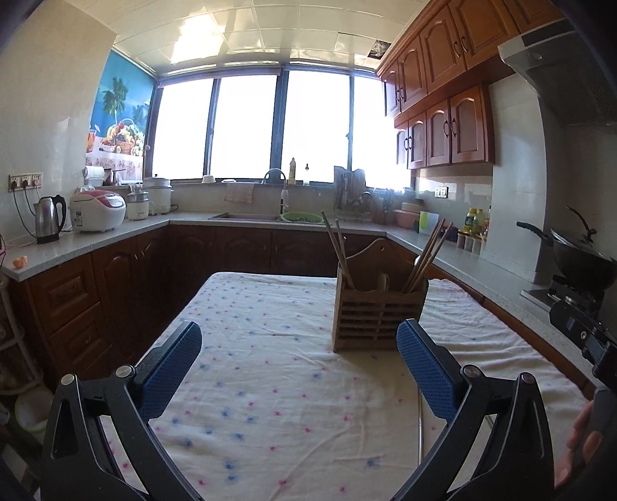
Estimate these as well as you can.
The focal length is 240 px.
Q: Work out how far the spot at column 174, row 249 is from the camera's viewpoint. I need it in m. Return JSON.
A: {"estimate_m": 1.46}
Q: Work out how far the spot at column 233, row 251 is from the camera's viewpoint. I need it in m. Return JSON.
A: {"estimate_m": 1.47}
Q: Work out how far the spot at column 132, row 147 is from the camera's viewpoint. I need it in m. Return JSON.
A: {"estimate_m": 1.67}
